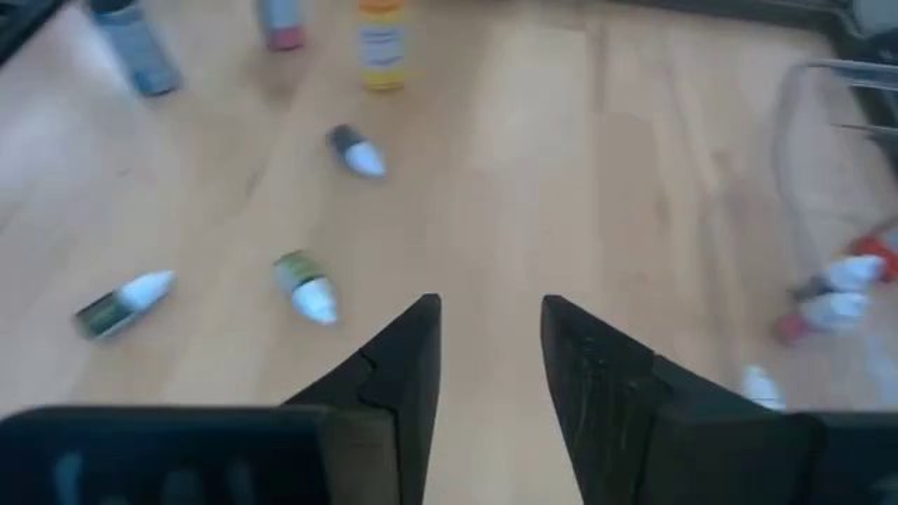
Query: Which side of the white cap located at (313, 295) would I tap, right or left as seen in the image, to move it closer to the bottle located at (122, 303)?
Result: Right
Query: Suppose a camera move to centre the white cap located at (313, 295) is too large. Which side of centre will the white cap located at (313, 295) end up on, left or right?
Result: Right
